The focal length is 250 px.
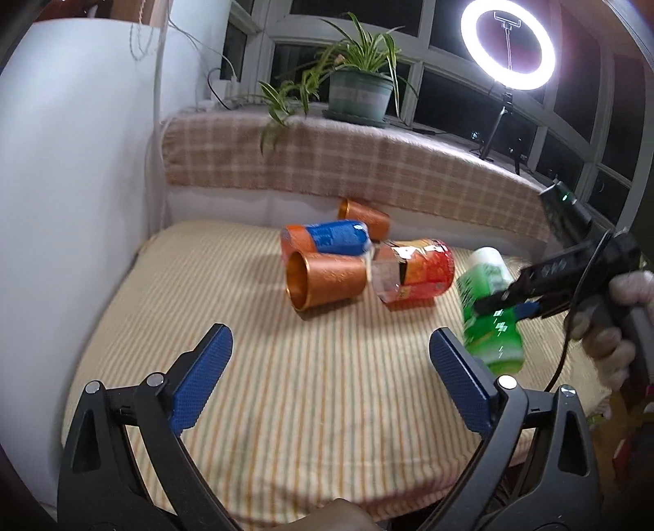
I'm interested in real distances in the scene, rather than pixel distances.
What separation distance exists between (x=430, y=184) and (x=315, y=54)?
36.07 inches

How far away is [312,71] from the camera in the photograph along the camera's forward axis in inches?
12.50

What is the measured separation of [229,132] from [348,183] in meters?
0.229

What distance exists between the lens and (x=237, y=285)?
0.319m

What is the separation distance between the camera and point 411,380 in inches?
9.43

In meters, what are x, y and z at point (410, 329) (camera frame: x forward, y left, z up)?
(0.301, -0.106, -0.091)

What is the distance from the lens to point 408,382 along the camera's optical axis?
0.238 m

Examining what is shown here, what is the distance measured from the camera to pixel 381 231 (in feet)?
1.425

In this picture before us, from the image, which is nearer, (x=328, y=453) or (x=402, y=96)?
(x=328, y=453)

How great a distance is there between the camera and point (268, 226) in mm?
486

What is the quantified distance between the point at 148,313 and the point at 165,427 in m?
0.274

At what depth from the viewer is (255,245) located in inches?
15.78

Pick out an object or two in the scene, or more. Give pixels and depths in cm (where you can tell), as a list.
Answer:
- white wall (74, 184)
- ring light (509, 43)
- potted plant (360, 94): 41.7 cm
- copper cup (323, 280): 27.3 cm
- plaid-covered ledge (348, 159): 40.7 cm
- blue-labelled cup (327, 239): 34.3 cm

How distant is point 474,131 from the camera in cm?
105.0

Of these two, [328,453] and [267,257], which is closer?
[328,453]

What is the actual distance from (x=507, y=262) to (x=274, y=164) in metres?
0.534

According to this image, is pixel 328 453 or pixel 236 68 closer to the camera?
pixel 328 453

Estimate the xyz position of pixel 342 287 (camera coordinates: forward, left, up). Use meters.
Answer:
(0.290, -0.016, -0.033)
